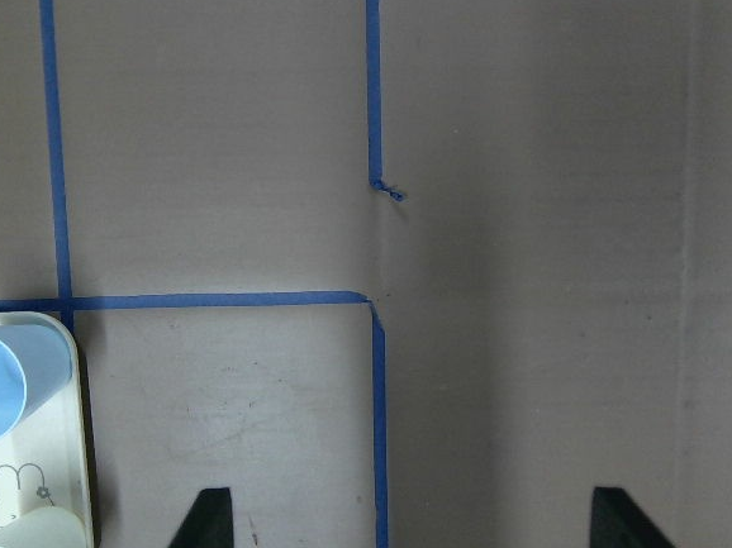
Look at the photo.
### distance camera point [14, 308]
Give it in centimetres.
Roughly 45.6cm.

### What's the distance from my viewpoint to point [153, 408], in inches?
Close to 18.2in.

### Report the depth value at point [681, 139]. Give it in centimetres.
About 44.9cm from the camera.

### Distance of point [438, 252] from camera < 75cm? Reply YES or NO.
YES

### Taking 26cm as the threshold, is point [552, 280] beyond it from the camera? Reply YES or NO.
YES

